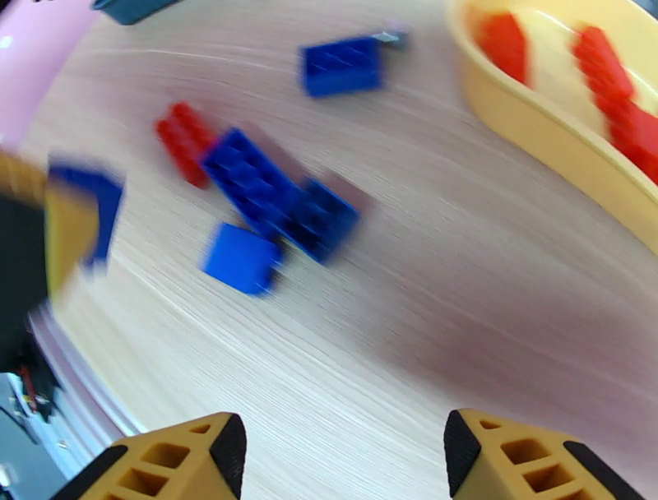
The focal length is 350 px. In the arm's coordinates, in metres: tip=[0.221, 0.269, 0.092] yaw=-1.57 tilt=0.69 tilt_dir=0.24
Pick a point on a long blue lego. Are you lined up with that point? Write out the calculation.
Long blue lego: at (344, 67)
Where the gripper would land, going straight down: (376, 381)
Offset right in the image ≈ -0.010 m
Offset up in the image ≈ 0.179 m
Image right, in the arm's axes = (cos(yaw), sin(yaw)) = (cos(-1.57), sin(-1.57)) = (0.001, -1.000)
Image up, in the arm's axes = (-sin(yaw), cos(yaw)) = (1.000, 0.001)
Move = offset right · image right + offset up · image up = -0.010 · (0.001, -1.000) + 0.179 · (1.000, 0.001) = (0.179, 0.010) m
New position = tip + move = (0.221, 0.269) + (0.179, 0.010) = (0.400, 0.279) m
Length of the move = √(0.179² + 0.010²) = 0.179 m
Lined up (within 0.02 m)? 0.179 ≥ 0.02, so no
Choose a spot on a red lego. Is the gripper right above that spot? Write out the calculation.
Red lego: at (183, 132)
Where the gripper would land, going straight down: (376, 381)
Offset right in the image ≈ -0.121 m
Offset up in the image ≈ 0.153 m
Image right, in the arm's axes = (cos(yaw), sin(yaw)) = (cos(-1.57), sin(-1.57)) = (0.001, -1.000)
Image up, in the arm's axes = (-sin(yaw), cos(yaw)) = (1.000, 0.001)
Move = offset right · image right + offset up · image up = -0.121 · (0.001, -1.000) + 0.153 · (1.000, 0.001) = (0.153, 0.121) m
New position = tip + move = (0.221, 0.269) + (0.153, 0.121) = (0.374, 0.390) m
Length of the move = √(0.153² + 0.121²) = 0.195 m
Lined up (within 0.02 m)? 0.195 ≥ 0.02, so no
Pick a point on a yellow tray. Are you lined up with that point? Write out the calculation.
Yellow tray: at (551, 118)
Where the gripper would land, going straight down: (376, 381)
Offset right in the image ≈ 0.084 m
Offset up in the image ≈ 0.109 m
Image right, in the arm's axes = (cos(yaw), sin(yaw)) = (cos(-1.57), sin(-1.57)) = (0.001, -1.000)
Image up, in the arm's axes = (-sin(yaw), cos(yaw)) = (1.000, 0.001)
Move = offset right · image right + offset up · image up = 0.084 · (0.001, -1.000) + 0.109 · (1.000, 0.001) = (0.109, -0.084) m
New position = tip + move = (0.221, 0.269) + (0.109, -0.084) = (0.330, 0.185) m
Length of the move = √(0.109² + (-0.084)²) = 0.138 m
Lined up (within 0.02 m)? 0.138 ≥ 0.02, so no
